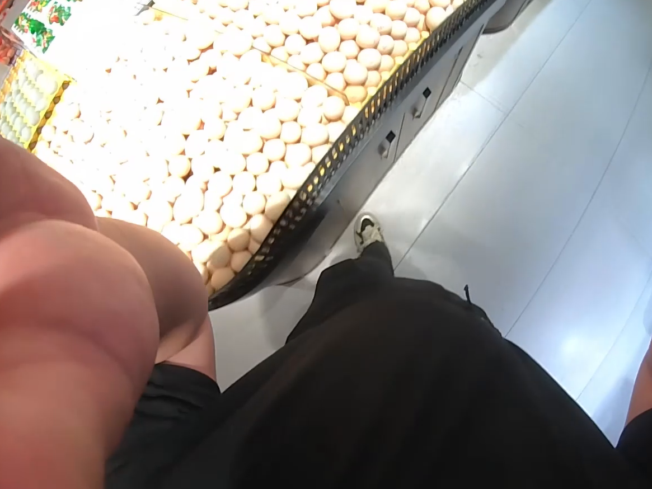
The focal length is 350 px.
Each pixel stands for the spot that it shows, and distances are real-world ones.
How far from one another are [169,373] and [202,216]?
427 millimetres

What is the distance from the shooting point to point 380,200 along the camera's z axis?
150.9 cm

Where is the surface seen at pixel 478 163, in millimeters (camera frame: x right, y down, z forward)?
(658, -372, 1390)

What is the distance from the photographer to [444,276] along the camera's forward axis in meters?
1.403

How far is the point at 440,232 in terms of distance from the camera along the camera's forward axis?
4.589 feet

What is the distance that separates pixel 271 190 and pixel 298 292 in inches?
40.84

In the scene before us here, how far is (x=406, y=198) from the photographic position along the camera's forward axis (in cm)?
146.2

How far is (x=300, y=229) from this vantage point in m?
0.730

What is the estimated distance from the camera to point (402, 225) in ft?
4.797

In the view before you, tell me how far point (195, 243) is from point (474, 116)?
54.57 inches

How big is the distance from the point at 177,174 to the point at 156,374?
18.69 inches

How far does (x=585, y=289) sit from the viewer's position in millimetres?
1285

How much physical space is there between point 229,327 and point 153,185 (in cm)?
99.3

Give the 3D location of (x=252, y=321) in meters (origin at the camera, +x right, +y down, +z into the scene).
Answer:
(-0.339, 0.341, 1.516)

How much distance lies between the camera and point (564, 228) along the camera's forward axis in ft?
4.318

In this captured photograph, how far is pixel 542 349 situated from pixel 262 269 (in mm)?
1311

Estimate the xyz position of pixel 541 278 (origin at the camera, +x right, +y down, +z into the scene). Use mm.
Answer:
(950, 137, 1313)

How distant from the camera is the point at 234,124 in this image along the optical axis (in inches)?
24.20
